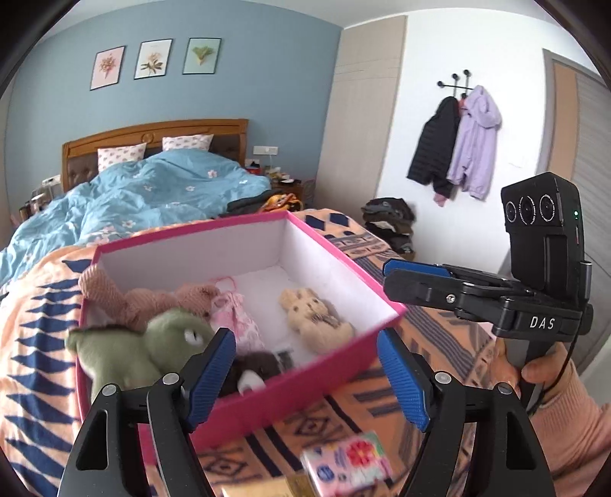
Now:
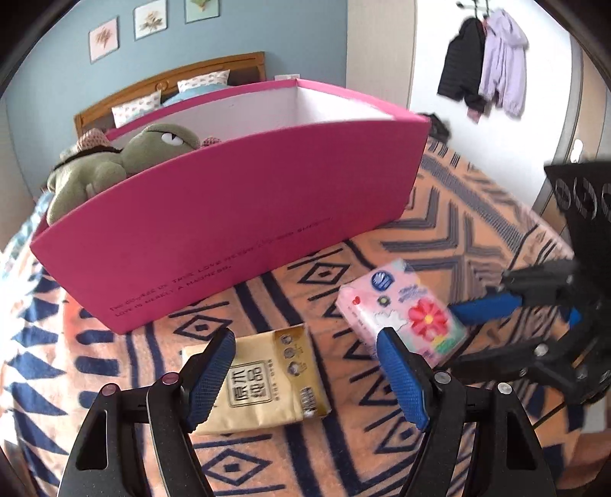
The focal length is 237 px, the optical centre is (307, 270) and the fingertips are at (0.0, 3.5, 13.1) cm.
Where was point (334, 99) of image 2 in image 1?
[322, 253]
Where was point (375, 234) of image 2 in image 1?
[349, 388]
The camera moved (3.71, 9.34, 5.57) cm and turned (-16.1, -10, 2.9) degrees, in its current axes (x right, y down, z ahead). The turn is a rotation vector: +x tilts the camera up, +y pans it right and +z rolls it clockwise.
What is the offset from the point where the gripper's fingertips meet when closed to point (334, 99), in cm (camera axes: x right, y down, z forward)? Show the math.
Match in image 1: (322, 253)
Lens distortion: too large to triangulate
Estimated depth ~ 22.8 cm
Right of the camera ~ 3.3 cm
Down from the camera ~ -20.4 cm
Offset = (right, down, depth) - fingertips = (3.3, -20.4, 22.8) - (0.0, 3.5, 13.1) = (3.3, -23.9, 9.7) cm
If I closed now, would that point be between the fingertips? no
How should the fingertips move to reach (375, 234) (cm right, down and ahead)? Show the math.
Match in image 1: (349, 388)
Lens distortion: too large to triangulate
Estimated depth ~ 20.8 cm
Right of the camera ~ 6.2 cm
Down from the camera ~ -3.2 cm
Offset = (right, down, depth) - fingertips = (6.2, -3.2, 20.8) - (0.0, 3.5, 13.1) = (6.2, -6.7, 7.7) cm
If I closed now, would that point be between the fingertips? no
